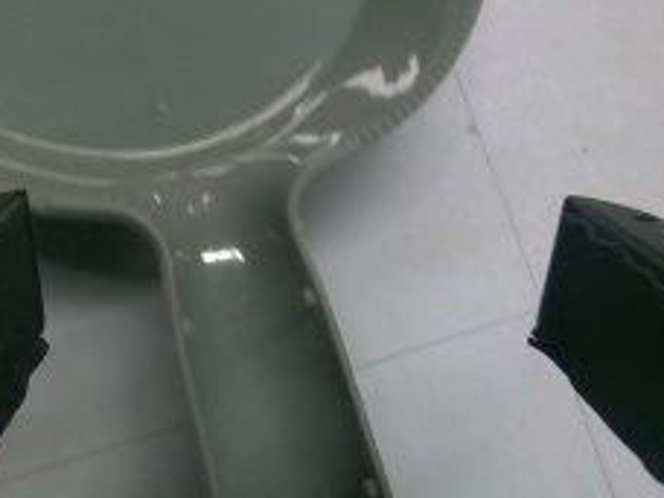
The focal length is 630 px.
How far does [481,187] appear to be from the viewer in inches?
6.69

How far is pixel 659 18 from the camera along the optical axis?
0.661 ft

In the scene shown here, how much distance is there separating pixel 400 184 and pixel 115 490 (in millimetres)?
98

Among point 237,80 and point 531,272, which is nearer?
point 237,80

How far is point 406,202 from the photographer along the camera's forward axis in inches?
6.37

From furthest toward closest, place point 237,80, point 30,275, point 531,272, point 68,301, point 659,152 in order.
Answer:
1. point 659,152
2. point 531,272
3. point 237,80
4. point 68,301
5. point 30,275

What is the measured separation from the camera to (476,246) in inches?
6.47

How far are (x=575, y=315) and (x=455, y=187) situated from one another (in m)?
0.077

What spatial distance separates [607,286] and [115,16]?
11.6 cm

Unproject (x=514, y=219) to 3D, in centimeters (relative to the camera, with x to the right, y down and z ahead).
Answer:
(4.6, -0.7, 17.0)

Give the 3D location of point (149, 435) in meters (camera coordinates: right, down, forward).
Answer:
(-0.038, 0.039, 0.125)

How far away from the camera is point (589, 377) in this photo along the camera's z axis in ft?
0.304

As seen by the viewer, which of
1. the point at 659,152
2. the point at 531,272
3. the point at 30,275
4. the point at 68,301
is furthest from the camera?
the point at 659,152

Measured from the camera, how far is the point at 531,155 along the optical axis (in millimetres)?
177

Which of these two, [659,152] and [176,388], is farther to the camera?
[659,152]

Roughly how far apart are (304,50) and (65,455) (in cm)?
10.8

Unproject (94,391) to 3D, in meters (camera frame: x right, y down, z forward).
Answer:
(-0.049, 0.029, 0.123)

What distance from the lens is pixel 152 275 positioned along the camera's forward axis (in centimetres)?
13.4

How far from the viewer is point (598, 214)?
95 mm

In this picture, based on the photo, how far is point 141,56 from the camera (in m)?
0.140

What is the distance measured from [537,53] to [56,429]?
0.157 m

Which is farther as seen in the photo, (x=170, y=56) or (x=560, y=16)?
(x=560, y=16)
